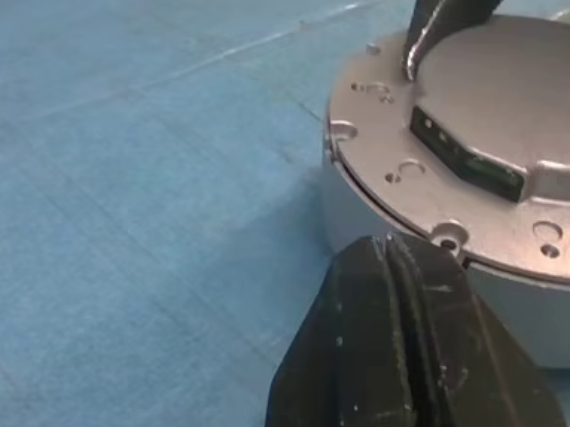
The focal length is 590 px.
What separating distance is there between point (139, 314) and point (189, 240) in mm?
25

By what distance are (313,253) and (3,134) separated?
105 mm

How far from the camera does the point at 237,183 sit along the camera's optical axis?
16.7 centimetres

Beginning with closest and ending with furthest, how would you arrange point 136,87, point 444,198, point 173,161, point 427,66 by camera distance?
point 444,198
point 427,66
point 173,161
point 136,87

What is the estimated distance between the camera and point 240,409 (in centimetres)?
12.1

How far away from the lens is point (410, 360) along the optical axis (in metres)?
0.068

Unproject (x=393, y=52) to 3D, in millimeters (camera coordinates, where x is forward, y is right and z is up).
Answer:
(147, 28, 41)

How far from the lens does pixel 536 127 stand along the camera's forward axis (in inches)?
4.54

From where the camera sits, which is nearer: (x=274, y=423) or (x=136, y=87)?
(x=274, y=423)

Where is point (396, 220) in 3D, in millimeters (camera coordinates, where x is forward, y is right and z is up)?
(111, 22, -2)

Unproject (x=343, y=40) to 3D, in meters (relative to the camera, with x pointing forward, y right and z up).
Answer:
(0.225, 0.023, 0.067)

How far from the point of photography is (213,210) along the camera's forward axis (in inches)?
6.28

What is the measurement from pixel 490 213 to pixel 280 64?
0.404 feet

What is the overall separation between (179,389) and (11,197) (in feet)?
0.255

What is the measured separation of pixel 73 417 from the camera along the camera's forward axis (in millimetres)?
119

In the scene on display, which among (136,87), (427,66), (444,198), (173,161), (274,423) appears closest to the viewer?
(274,423)

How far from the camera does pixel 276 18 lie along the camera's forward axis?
0.237m

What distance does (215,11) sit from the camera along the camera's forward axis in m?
0.240

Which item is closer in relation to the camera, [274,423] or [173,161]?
[274,423]

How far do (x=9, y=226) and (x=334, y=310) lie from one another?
0.113 meters

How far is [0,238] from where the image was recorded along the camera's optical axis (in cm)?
15.2

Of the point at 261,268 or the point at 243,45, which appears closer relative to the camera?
the point at 261,268

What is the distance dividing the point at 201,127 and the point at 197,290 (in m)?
0.064
